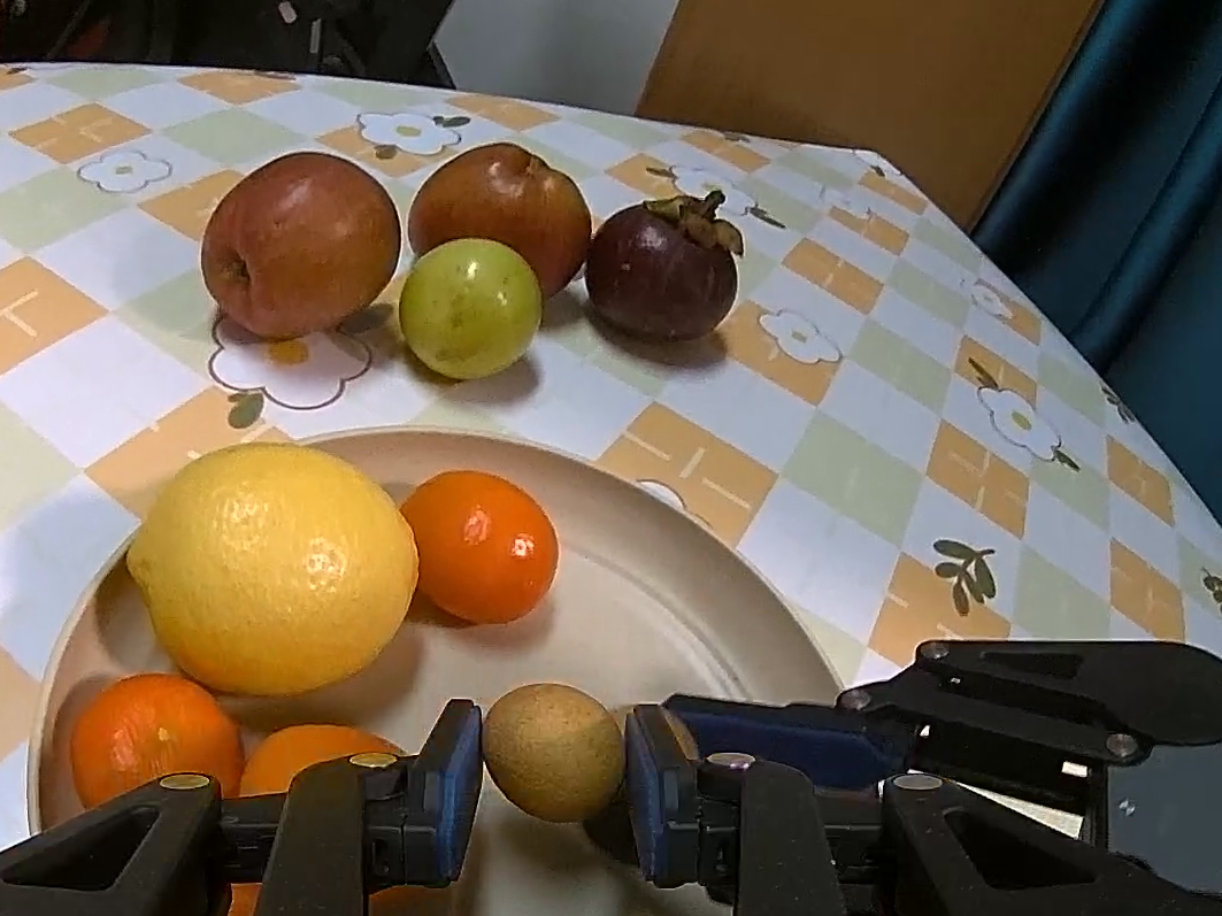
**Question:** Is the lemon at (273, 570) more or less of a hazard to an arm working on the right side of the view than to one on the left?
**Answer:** less

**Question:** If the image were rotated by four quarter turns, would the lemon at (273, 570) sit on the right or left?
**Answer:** left

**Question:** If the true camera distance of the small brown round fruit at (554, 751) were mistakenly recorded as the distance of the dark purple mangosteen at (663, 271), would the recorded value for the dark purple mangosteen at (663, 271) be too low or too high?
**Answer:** too low

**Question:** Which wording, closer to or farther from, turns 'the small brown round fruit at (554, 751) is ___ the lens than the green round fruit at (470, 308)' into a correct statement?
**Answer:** closer to

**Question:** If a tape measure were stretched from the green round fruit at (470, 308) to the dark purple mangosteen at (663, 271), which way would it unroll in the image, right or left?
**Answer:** right

